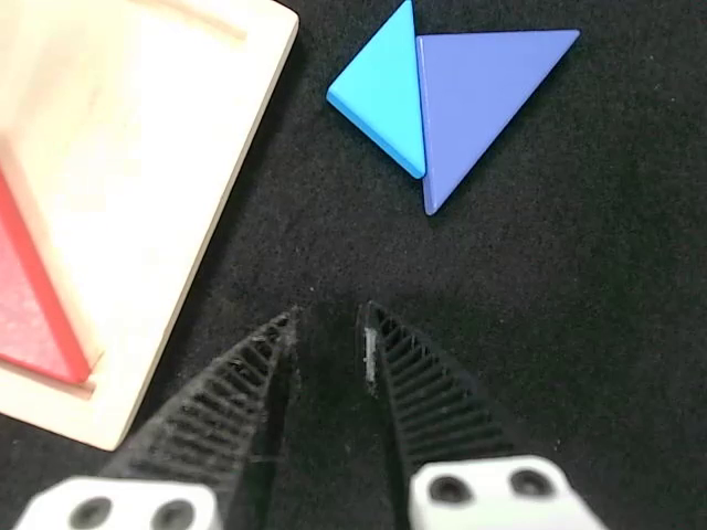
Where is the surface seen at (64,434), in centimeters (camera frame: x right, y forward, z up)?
(-7.9, 13.1, -4.4)

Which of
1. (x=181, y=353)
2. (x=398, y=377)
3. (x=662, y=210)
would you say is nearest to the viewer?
(x=398, y=377)

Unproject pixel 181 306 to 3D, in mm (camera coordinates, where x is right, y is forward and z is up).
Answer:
(-51, 138, -11)

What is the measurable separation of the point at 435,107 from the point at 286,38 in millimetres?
46

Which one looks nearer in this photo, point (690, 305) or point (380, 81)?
point (380, 81)

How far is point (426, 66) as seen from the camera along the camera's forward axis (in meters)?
0.140

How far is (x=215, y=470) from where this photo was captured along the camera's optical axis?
0.087 meters

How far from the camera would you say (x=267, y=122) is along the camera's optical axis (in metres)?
0.142

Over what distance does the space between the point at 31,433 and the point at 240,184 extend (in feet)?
0.282

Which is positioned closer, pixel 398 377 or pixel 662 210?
pixel 398 377

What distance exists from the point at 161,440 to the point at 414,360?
0.178 feet

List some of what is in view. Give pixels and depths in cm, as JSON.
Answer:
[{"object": "light blue triangle", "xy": [381, 93], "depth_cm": 13.8}, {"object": "darker blue triangle", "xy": [486, 83], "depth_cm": 14.2}]

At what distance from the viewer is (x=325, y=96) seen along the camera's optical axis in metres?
0.144

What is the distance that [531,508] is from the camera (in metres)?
0.071

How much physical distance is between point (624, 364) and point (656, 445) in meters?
0.028

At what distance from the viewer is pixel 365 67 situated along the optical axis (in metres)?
0.137

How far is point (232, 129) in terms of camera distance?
139mm

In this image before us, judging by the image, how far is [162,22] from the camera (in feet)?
0.454
